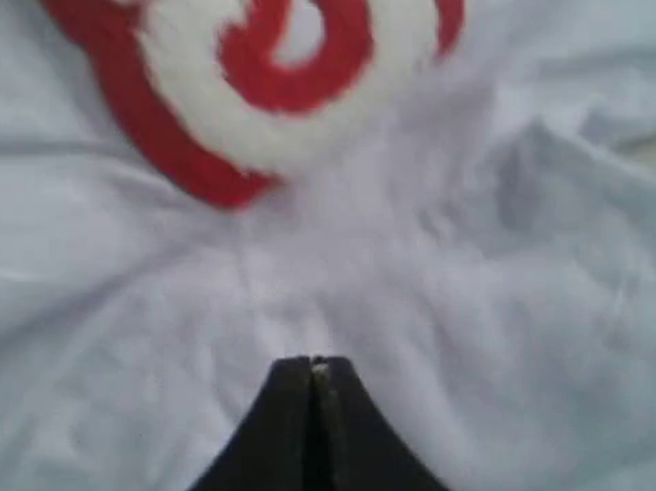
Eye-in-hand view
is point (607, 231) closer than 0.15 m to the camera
no
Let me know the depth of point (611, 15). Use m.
0.210 m
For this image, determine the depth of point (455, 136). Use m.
0.199 m
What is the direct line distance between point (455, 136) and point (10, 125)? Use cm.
12.7 cm
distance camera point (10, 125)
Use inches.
7.3 in
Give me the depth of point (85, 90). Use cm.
18.9 cm
